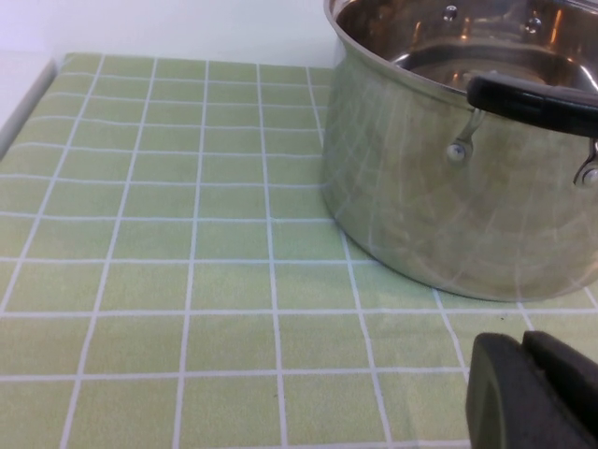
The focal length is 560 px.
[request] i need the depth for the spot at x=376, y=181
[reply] 337 mm.
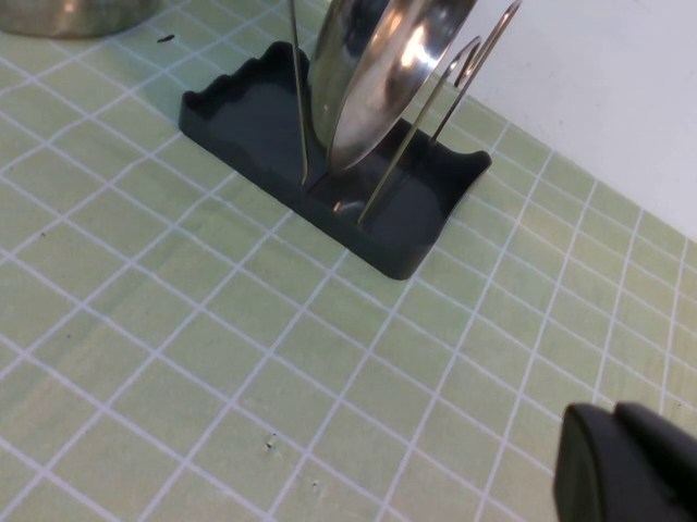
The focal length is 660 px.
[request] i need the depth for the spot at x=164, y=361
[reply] 361 mm.
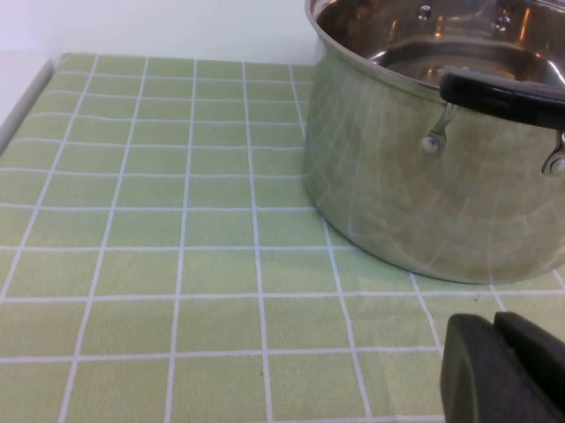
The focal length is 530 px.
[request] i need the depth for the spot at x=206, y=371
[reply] 291 mm.
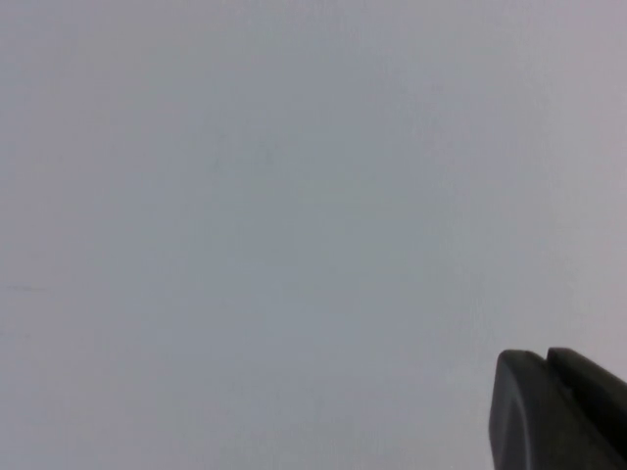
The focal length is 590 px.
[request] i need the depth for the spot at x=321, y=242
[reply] 557 mm.
